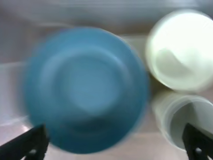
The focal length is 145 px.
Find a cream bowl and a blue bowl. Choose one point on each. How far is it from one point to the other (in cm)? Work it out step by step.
Cream bowl: at (187, 49), depth ≈ 26.9 cm
Blue bowl: at (86, 89), depth ≈ 28.1 cm
Offset in the image plane ≈ 20.7 cm
Depth offset = 28.1 − 26.9 = 1.2 cm
Straight-line distance = √(offset in the image plane² + depth offset²) = √(20.7² + 1.2²) = 20.7 cm
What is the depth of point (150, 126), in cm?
32.0
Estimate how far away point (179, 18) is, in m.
0.225
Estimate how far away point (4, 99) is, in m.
0.311
